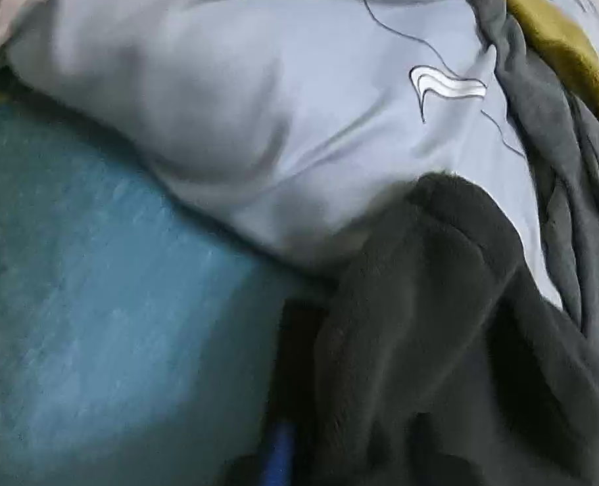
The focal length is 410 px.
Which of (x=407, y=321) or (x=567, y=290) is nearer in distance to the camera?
(x=407, y=321)

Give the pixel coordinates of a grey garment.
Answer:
[590,209]

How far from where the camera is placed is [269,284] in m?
0.187

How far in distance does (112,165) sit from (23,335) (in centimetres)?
8.3

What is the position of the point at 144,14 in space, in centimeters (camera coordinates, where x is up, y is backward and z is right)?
(9.3, -13.4, -6.2)

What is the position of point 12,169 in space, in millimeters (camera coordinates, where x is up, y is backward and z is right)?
(39, -146, -128)

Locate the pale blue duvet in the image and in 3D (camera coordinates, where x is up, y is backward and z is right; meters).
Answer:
[234,51], at (0.076, -0.145, -0.027)

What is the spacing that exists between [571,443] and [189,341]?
7.42 inches

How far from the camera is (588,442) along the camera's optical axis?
14.2cm

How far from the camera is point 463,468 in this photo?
0.077 metres

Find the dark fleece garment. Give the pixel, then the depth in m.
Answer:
[444, 328], 0.140 m

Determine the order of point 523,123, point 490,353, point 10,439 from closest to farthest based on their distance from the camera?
point 10,439 < point 490,353 < point 523,123

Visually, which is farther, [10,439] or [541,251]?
[541,251]

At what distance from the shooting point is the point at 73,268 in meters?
0.150

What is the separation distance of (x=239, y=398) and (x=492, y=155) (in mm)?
192

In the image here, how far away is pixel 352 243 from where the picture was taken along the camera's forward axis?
0.570 ft

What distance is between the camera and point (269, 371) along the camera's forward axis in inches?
6.85

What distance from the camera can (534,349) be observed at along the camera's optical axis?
15.5 cm

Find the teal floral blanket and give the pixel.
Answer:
[63, 328]

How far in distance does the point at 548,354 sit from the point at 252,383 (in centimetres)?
13.6

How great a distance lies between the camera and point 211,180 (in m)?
0.170
